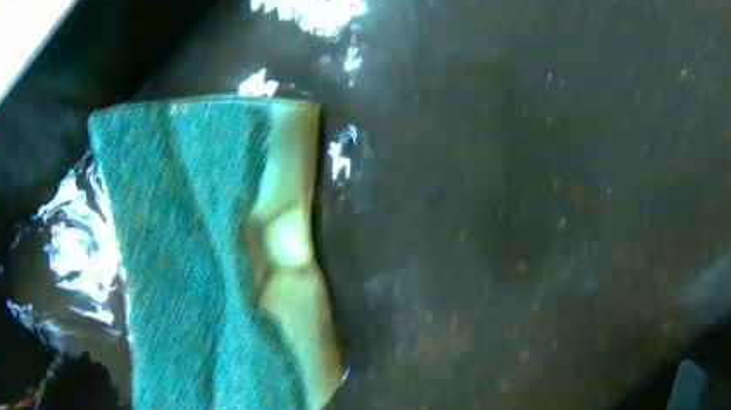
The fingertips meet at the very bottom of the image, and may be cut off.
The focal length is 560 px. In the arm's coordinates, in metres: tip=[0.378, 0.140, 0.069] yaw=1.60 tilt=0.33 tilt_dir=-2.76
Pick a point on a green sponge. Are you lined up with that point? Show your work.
Green sponge: pixel (206, 159)
Spot straight below the gripper: (418, 270)
Offset right in the picture ≈ -0.053 m
Offset up in the picture ≈ 0.035 m
Picture right, in the arm's axes = (cos(yaw), sin(yaw)) = (cos(1.60), sin(1.60)) = (-0.029, 1.000)
Picture up, in the arm's axes = (-sin(yaw), cos(yaw)) = (-1.000, -0.029)
Move = offset right × picture right + offset up × picture up = -0.053 × (-0.029, 1.000) + 0.035 × (-1.000, -0.029) = (-0.033, -0.054) m
Target = tip + move = (0.378, 0.140) + (-0.033, -0.054) = (0.345, 0.086) m
Distance to move = √((-0.033)² + (-0.054)²) = 0.063 m
Lined up (within 0.02 m)? 0.063 ≥ 0.02, so no
